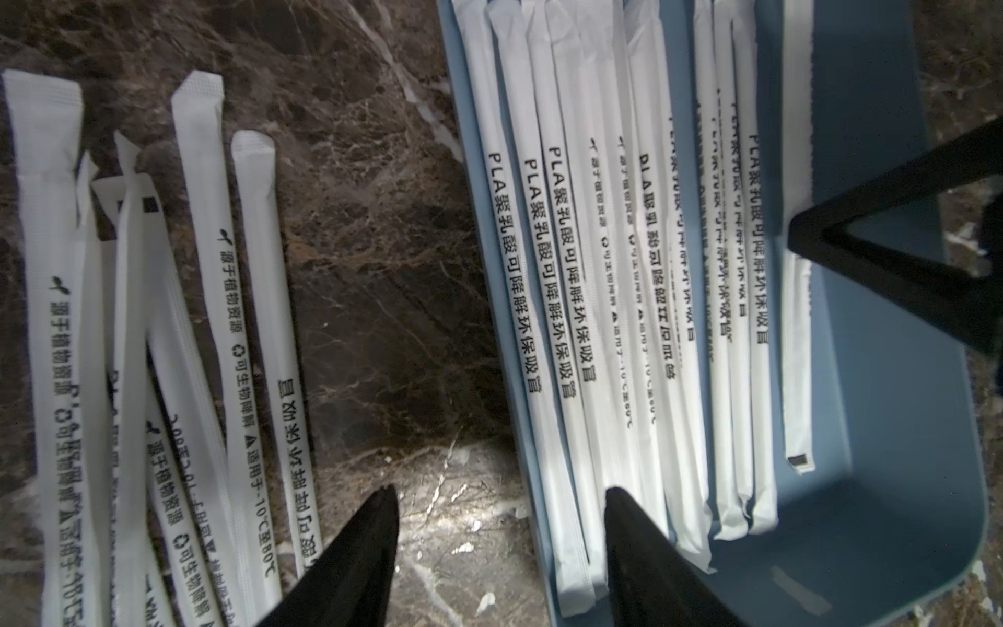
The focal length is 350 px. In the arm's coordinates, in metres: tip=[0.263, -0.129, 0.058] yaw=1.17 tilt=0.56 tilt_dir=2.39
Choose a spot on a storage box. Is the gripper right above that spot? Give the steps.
Storage box: pixel (879, 534)
Spot straight below the gripper: (468, 444)
Offset right in the picture ≈ 0.182 m
Offset up in the picture ≈ -0.043 m
Picture right, in the arm's axes = (cos(yaw), sin(yaw)) = (cos(1.17), sin(1.17)) = (0.390, 0.921)
Picture up, in the arm's axes = (-sin(yaw), cos(yaw)) = (-0.921, 0.390)
Move = offset right * picture right + offset up * picture up = 0.182 * (0.390, 0.921) + (-0.043) * (-0.921, 0.390) = (0.111, 0.151) m
Target = tip + move = (0.263, -0.129) + (0.111, 0.151) = (0.374, 0.022) m
Distance to move = sqrt(0.111^2 + 0.151^2) = 0.187 m
Lined up (within 0.02 m)? 0.187 >= 0.02, so no
